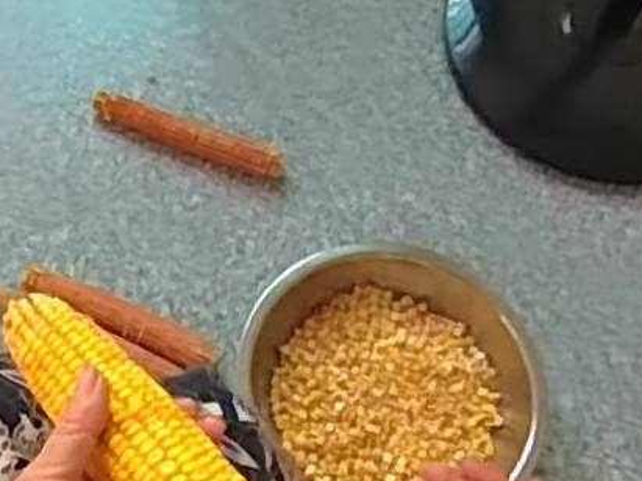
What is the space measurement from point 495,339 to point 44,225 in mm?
484

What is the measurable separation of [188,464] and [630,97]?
1.17m

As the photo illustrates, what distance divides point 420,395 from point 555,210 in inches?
11.73

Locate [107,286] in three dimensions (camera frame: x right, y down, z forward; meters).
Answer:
(-0.222, 0.048, 0.959)

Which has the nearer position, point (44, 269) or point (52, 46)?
point (44, 269)

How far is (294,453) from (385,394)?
0.345ft

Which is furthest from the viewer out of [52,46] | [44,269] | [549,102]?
[549,102]

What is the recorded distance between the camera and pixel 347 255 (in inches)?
37.74

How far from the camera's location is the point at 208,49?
1113 mm

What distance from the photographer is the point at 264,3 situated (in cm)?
115.2

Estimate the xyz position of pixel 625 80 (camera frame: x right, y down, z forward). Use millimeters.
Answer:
(420, -223, 1404)

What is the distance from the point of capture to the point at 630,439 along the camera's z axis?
0.97m

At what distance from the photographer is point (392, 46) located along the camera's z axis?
114.8 centimetres

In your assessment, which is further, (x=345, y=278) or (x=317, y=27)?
(x=317, y=27)

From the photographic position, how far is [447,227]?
3.460 ft

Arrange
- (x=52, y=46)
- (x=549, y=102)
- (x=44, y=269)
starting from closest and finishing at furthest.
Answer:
(x=44, y=269) < (x=52, y=46) < (x=549, y=102)

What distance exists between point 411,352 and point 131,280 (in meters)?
0.29

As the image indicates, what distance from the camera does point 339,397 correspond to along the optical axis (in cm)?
92.0

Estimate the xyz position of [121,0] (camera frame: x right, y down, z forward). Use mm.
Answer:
(-242, -289, 1126)

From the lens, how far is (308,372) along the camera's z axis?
0.93 m

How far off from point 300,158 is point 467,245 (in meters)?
0.21

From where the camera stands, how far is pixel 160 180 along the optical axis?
40.49 inches

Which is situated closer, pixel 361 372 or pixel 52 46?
pixel 361 372
